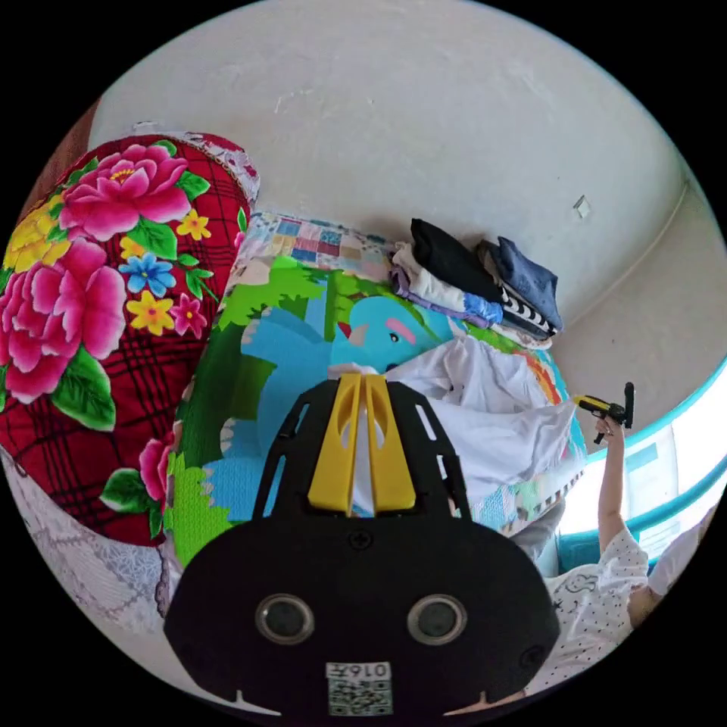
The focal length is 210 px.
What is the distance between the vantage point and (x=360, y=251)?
74.0 cm

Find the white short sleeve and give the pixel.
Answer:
[492, 409]

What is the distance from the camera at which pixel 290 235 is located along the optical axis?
2.115ft

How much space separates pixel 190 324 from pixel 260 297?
0.20m

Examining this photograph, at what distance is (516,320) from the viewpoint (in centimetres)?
77.0

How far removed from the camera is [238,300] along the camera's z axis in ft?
1.38

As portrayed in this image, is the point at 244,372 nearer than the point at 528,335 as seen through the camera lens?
Yes

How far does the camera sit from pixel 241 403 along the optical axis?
32.3cm

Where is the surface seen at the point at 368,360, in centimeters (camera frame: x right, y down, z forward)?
(0.2, -2.1, 48.1)

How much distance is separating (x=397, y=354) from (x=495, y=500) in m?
0.44

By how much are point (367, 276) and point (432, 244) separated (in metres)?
0.24

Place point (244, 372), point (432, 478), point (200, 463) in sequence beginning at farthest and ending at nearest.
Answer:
point (244, 372) > point (200, 463) > point (432, 478)

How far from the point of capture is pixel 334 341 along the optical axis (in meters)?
0.47

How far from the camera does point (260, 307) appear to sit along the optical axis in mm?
436

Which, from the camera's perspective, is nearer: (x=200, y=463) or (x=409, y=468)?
(x=409, y=468)

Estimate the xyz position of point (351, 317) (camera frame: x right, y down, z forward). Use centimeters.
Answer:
(-4.3, -13.4, 53.2)

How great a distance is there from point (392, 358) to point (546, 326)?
80.5 centimetres

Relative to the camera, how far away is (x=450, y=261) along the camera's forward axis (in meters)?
0.62
